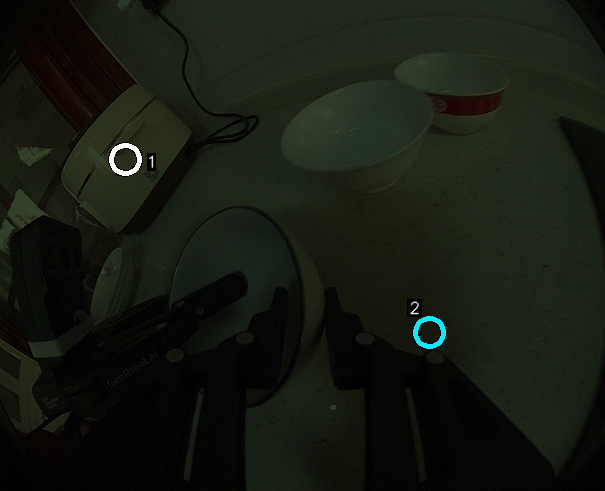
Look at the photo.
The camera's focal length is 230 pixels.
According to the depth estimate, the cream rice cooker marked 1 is 273 mm from the camera.
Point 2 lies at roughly 108 mm from the camera.
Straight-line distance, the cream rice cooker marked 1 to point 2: 434 mm.
